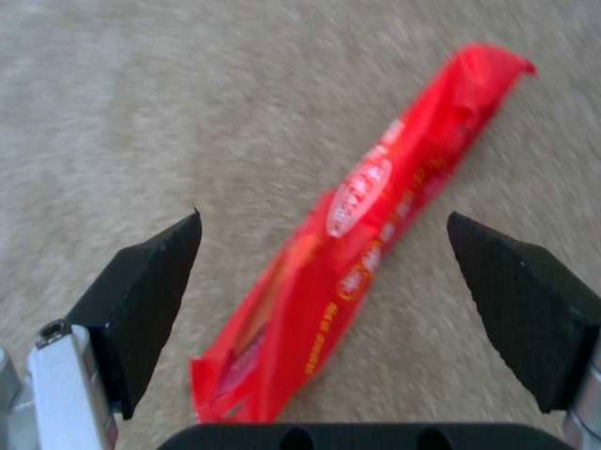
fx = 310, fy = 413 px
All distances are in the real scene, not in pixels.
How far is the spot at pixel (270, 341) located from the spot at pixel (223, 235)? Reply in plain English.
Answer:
~80 millimeters
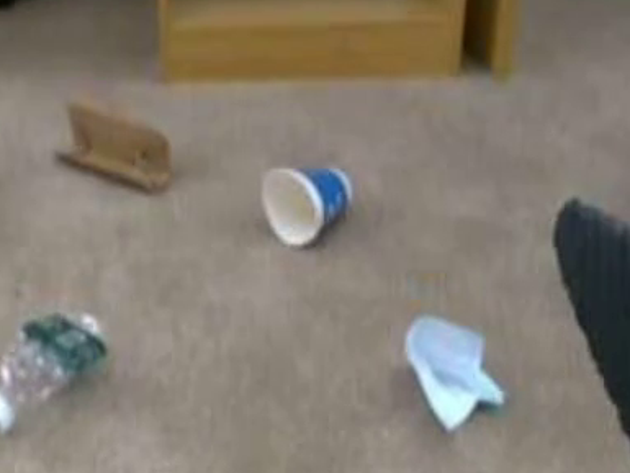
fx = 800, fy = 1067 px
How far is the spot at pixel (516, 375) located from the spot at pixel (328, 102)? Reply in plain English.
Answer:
~650 millimeters
